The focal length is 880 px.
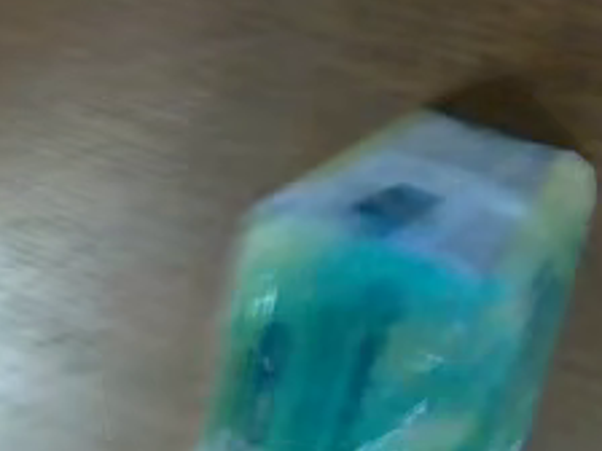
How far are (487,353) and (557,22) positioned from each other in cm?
5.1

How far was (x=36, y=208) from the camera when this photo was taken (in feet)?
0.51

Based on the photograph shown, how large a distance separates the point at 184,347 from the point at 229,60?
0.171 feet

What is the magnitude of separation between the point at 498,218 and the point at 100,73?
0.246ft

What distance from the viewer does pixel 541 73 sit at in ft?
0.39

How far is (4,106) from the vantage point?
15.0 centimetres

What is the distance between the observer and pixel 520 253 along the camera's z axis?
0.302 ft

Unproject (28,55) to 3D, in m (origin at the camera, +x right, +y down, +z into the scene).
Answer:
(-0.047, -0.029, 0.145)

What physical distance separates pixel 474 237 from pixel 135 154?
0.07 metres

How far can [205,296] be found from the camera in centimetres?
14.8

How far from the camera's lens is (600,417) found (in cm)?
13.1

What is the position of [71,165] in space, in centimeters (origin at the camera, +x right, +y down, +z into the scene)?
(-4.0, -1.1, 14.9)

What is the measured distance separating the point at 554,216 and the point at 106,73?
74 mm

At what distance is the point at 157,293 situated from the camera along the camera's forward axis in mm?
152

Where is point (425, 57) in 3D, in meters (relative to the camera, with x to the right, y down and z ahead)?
(0.016, -0.023, 0.123)

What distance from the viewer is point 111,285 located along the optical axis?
0.15m

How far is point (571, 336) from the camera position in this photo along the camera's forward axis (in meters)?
0.13

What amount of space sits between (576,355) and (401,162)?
0.151 feet
